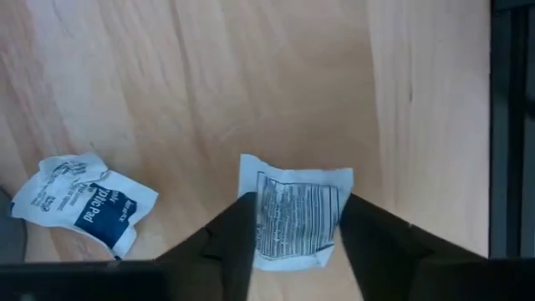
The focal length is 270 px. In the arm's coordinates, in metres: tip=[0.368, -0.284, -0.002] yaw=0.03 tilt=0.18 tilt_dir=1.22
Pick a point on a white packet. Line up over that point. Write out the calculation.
White packet: at (297, 219)
Going straight down, the gripper lands at: (294, 200)
Gap right in the image: about -0.001 m
Gap up in the image: about -0.003 m
Image right, in the arm's axes = (cos(yaw), sin(yaw)) = (cos(0.03), sin(0.03)) = (1.000, 0.030)
Image up, in the arm's axes = (-sin(yaw), cos(yaw)) = (-0.030, 1.000)
Move = gap right * image right + gap up * image up = -0.001 * (1.000, 0.030) + (-0.003) * (-0.030, 1.000) = (-0.001, -0.003) m
New position = tip + move = (0.368, -0.284) + (-0.001, -0.003) = (0.367, -0.287) m
Distance to move = sqrt((-0.001)^2 + (-0.003)^2) = 0.003 m
Lined up to begin with (within 0.02 m)? 0.003 < 0.02, so yes
